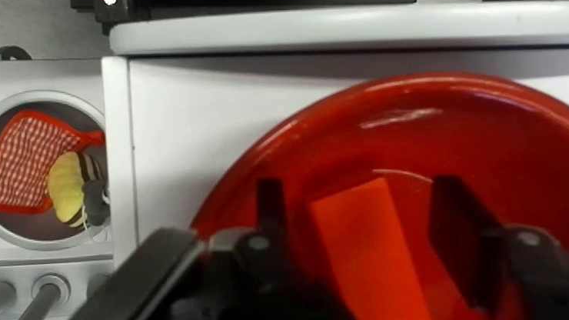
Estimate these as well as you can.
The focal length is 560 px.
How far off is the spot at (66, 158) from whoever took this picture? Reply in plain English.
From the look of it, the spot at (66, 158) is 59.3 cm from the camera.
How far from the camera would you say the spot at (246, 137) is? Reply in plain English.
The depth of the spot at (246, 137) is 21.1 cm.
Is distance camera to the spot at (236, 124) smaller than 50 cm? Reply YES or NO.
YES
